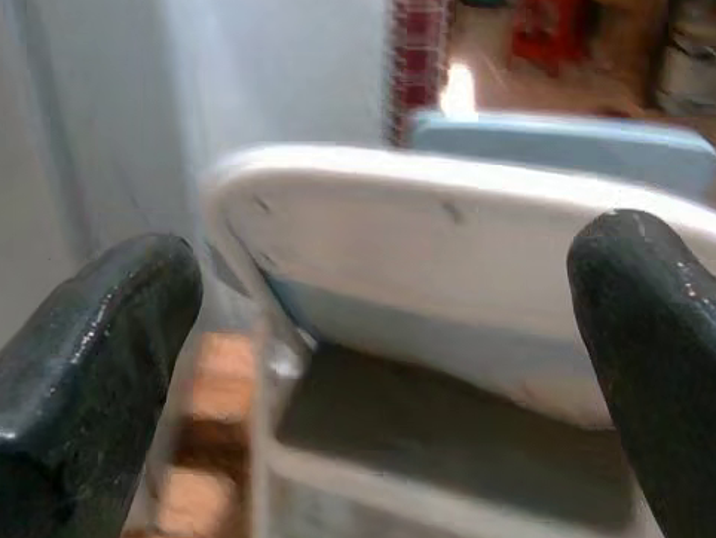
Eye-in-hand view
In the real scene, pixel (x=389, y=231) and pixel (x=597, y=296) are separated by 30cm, point to point.
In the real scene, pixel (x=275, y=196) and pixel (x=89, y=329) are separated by 34cm, point to point.
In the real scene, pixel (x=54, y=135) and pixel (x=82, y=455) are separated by 50cm, point to point.
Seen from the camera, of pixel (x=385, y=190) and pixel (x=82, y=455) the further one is pixel (x=385, y=190).
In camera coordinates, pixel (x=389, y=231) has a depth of 39cm.
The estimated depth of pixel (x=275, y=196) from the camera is 40cm.
